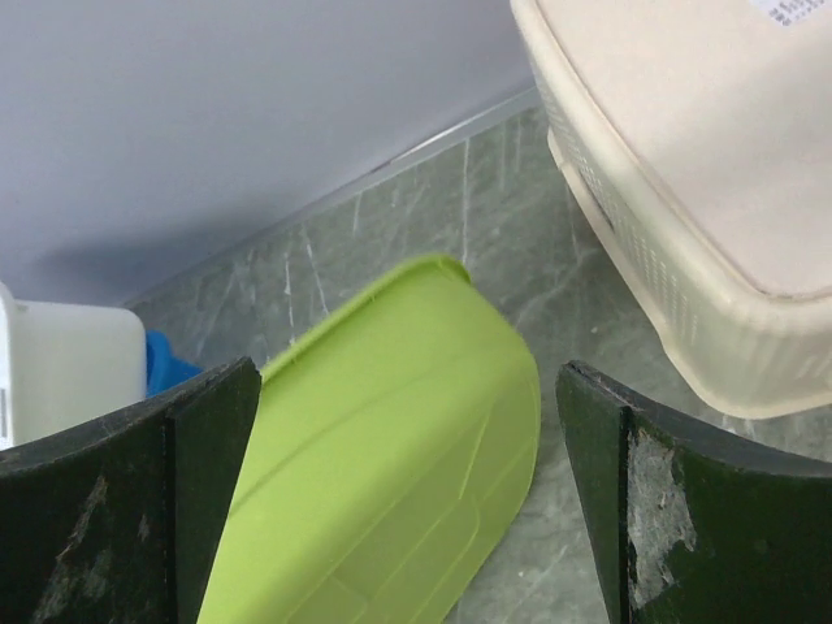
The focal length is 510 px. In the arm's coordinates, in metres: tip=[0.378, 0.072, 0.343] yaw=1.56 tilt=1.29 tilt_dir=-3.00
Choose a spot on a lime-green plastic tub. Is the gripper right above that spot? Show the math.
Lime-green plastic tub: at (385, 475)
Where the gripper would land: (606, 459)
Gap right in the image ~ -0.060 m
Gap up in the image ~ -0.025 m
Image right, in the arm's axes = (cos(yaw), sin(yaw)) = (cos(1.56), sin(1.56)) = (0.011, 1.000)
Image up, in the arm's axes = (-sin(yaw), cos(yaw)) = (-1.000, 0.011)
Move = gap right * image right + gap up * image up = -0.060 * (0.011, 1.000) + (-0.025) * (-1.000, 0.011) = (0.024, -0.060) m
New position = tip + move = (0.378, 0.072) + (0.024, -0.060) = (0.402, 0.012) m
Length of the move = sqrt(0.024**2 + (-0.060)**2) = 0.065 m
Lined up (within 0.02 m)? 0.065 >= 0.02, so no
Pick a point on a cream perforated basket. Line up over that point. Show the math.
Cream perforated basket: at (689, 109)
Where the gripper would land: (606, 459)
Gap right in the image ~ 0.097 m
Gap up in the image ~ 0.168 m
Image right, in the arm's axes = (cos(yaw), sin(yaw)) = (cos(1.56), sin(1.56)) = (0.011, 1.000)
Image up, in the arm's axes = (-sin(yaw), cos(yaw)) = (-1.000, 0.011)
Move = gap right * image right + gap up * image up = 0.097 * (0.011, 1.000) + 0.168 * (-1.000, 0.011) = (-0.167, 0.099) m
New position = tip + move = (0.378, 0.072) + (-0.167, 0.099) = (0.211, 0.171) m
Length of the move = sqrt((-0.167)**2 + 0.099**2) = 0.194 m
Lined up before moving (within 0.02 m)? 0.194 >= 0.02, so no
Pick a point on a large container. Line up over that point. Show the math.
Large container: at (73, 367)
Where the gripper would land: (606, 459)
Gap right in the image ~ -0.409 m
Gap up in the image ~ 0.076 m
Image right, in the arm's axes = (cos(yaw), sin(yaw)) = (cos(1.56), sin(1.56)) = (0.011, 1.000)
Image up, in the arm's axes = (-sin(yaw), cos(yaw)) = (-1.000, 0.011)
Move = gap right * image right + gap up * image up = -0.409 * (0.011, 1.000) + 0.076 * (-1.000, 0.011) = (-0.080, -0.408) m
New position = tip + move = (0.378, 0.072) + (-0.080, -0.408) = (0.298, -0.336) m
Length of the move = sqrt((-0.080)**2 + (-0.408)**2) = 0.416 m
Lined up before moving (within 0.02 m)? 0.416 >= 0.02, so no
